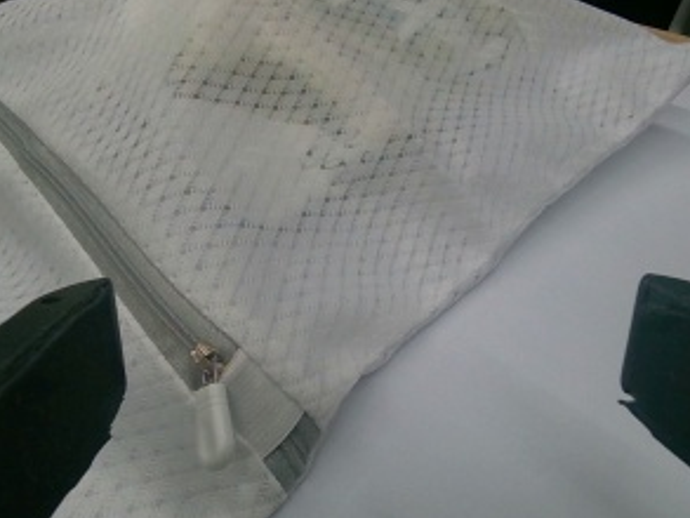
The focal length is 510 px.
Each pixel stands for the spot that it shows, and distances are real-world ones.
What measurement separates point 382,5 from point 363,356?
160 mm

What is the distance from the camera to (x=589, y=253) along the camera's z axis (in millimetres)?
219

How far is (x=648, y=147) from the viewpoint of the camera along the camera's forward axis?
0.28 meters

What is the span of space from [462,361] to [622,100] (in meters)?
0.19

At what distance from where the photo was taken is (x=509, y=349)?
7.21 inches

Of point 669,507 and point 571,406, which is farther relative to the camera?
point 571,406

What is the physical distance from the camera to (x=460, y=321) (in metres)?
0.19

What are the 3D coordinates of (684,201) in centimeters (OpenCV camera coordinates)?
(15.9, -2.7, 24.6)

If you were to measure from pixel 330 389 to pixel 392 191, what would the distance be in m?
0.09

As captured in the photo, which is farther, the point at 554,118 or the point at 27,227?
the point at 554,118

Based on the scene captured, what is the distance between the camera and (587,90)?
0.28 meters

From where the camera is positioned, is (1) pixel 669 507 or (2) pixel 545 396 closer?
(1) pixel 669 507

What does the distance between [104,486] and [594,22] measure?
319mm

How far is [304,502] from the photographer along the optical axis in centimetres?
13.9

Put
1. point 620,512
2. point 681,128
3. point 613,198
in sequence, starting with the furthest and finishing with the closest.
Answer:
point 681,128 → point 613,198 → point 620,512

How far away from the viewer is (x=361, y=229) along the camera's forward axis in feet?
0.66

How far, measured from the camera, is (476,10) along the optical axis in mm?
259

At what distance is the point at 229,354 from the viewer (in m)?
0.16

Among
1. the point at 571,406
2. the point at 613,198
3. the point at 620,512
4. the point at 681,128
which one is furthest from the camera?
the point at 681,128

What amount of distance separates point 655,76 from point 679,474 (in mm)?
219

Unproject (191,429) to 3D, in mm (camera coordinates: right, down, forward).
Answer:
(-45, 50, 149)

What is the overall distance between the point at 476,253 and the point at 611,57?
0.521 ft

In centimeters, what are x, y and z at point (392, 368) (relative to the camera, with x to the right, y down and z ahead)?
(1.6, 3.7, 17.4)
